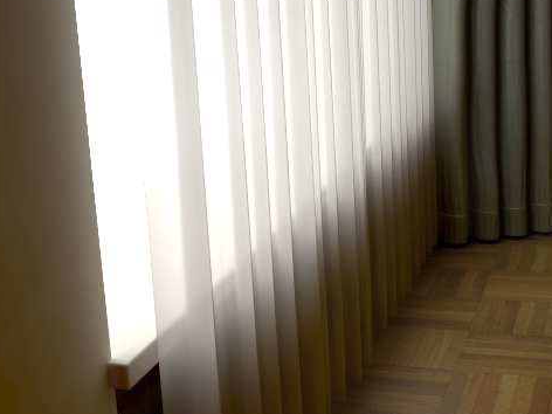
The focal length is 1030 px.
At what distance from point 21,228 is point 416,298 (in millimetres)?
1966

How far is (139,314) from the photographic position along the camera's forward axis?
1.61 m

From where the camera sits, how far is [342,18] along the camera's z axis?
7.16ft

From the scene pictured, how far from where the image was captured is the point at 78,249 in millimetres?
1341

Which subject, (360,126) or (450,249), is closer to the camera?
(360,126)

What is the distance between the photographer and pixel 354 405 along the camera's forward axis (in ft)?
7.74

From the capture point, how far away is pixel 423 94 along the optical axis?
3.17 m

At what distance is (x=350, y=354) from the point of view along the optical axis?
236 cm

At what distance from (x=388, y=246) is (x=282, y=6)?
1.03m

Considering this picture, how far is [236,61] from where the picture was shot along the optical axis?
1563 mm

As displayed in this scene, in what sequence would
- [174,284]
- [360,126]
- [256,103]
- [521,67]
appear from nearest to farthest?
1. [174,284]
2. [256,103]
3. [360,126]
4. [521,67]

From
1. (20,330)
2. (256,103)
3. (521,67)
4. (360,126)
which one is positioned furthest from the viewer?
(521,67)

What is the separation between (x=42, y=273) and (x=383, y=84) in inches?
60.7

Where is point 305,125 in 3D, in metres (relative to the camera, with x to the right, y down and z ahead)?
(0.05, -0.15, 1.94)

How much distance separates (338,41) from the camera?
2.19 m

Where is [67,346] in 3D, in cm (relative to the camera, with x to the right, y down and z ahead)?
(-27, 18, 132)

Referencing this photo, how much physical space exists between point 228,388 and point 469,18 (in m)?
2.06

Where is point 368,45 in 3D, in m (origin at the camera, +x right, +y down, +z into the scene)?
(0.22, -0.39, 2.52)

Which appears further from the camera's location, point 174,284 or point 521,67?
point 521,67

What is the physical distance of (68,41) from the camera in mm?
1303

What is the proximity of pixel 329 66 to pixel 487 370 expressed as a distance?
2.89 ft

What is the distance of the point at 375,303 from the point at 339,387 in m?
0.44

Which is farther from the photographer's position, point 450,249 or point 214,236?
point 450,249
